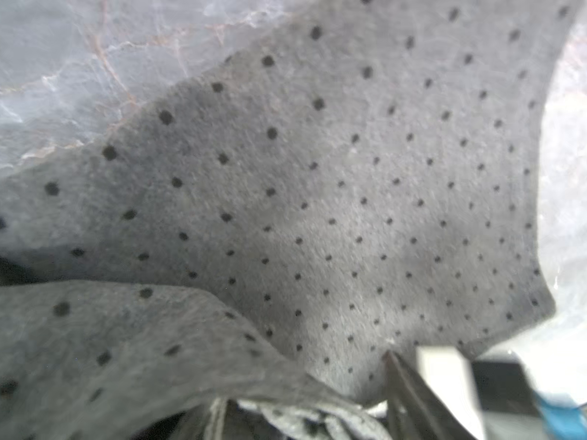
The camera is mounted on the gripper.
closest between the spot at 375,116 and the marbled table seen at 30,57: the marbled table seen at 30,57
the dotted cloth seen at 335,190 depth (from camera): 13.9 centimetres
the spot at 459,277 compared to the spot at 72,201, nearer: the spot at 72,201
sensor-to-spot at 540,76 distance: 14.4 centimetres
farther one between the spot at 551,237 and the spot at 570,48: the spot at 551,237
the marbled table seen at 30,57–the dotted cloth seen at 335,190 distance: 13.3 centimetres
lens-to-spot at 427,171 distance: 14.9 centimetres
